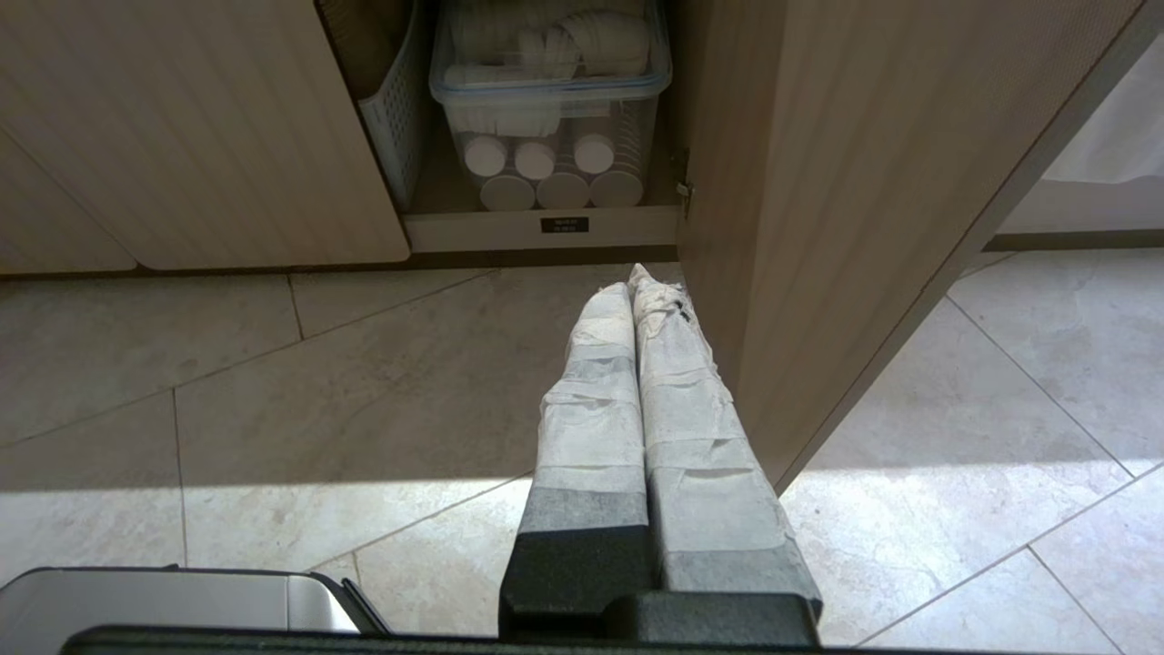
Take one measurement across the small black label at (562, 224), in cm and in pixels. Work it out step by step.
Physical span ~ 7.1 cm
Edge pixels: (541, 224), (588, 224)
Apparent span = 588 - 541 = 47 px
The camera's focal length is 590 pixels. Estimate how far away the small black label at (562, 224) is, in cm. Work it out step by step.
Distance from the camera = focal length * physical span / apparent span = 590 * 7.1 / 47 = 89.1 cm
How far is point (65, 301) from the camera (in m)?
0.95
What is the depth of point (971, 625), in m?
0.65
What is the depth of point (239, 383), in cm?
85.5
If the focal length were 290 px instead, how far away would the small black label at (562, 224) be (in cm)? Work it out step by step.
Distance from the camera = focal length * physical span / apparent span = 290 * 7.1 / 47 = 43.8 cm
